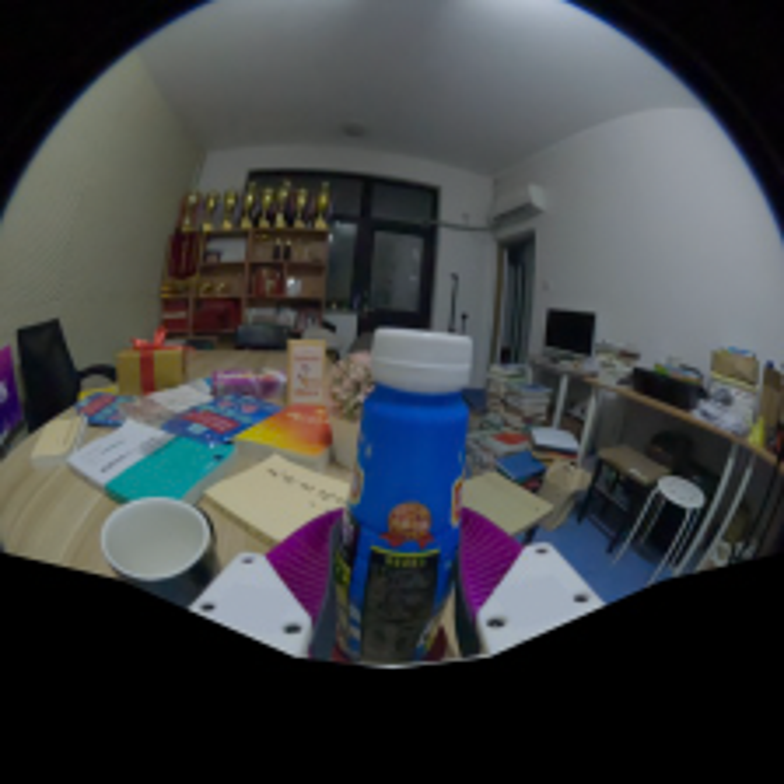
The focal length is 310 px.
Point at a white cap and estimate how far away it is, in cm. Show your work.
Pixel: (421, 358)
Edge pixels: (372, 362), (470, 362)
Size in the image = 470 − 372 = 98 px
Real size ≈ 3.2 cm
Distance from the camera = focal length × real size / size in the image = 310 × 3.2 / 98 = 10.1 cm
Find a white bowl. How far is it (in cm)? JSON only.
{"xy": [155, 540], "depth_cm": 12.9}
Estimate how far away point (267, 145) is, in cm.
249.5
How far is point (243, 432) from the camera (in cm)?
46.4
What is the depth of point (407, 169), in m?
3.092
